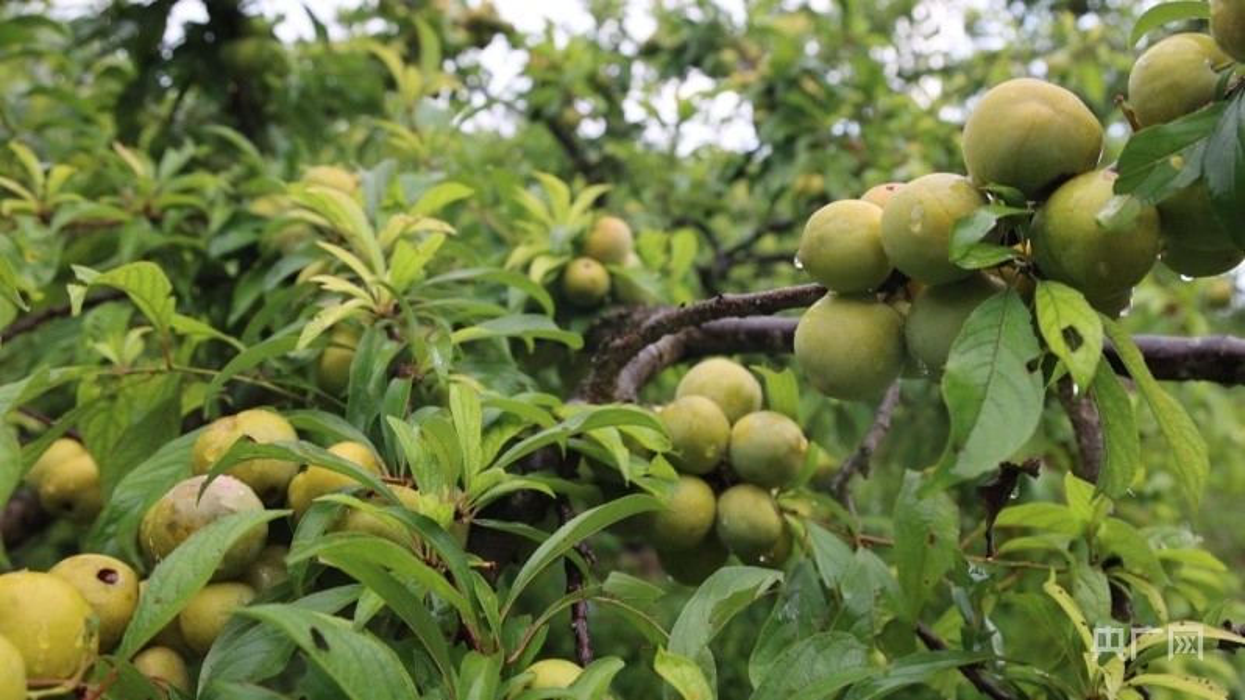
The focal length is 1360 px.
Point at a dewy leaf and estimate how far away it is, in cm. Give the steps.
Location: (989, 390)
Edges: (969, 477), (1013, 293)
Size in pixels = √((1013 − 969)² + (477 − 293)²) = 189 px
Physical size ≈ 5.5 cm
Distance = focal length × physical size / size in pixels = 1360 × 5.5 / 189 = 39.6 cm
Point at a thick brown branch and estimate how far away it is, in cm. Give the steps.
Location: (681, 321)
Edges: (584, 384), (818, 284)
Size in pixels = √((818 − 584)² + (384 − 284)²) = 254 px
Physical size ≈ 10.4 cm
Distance = focal length × physical size / size in pixels = 1360 × 10.4 / 254 = 55.7 cm
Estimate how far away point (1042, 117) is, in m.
0.43
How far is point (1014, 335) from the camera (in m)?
0.41
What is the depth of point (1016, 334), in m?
0.41
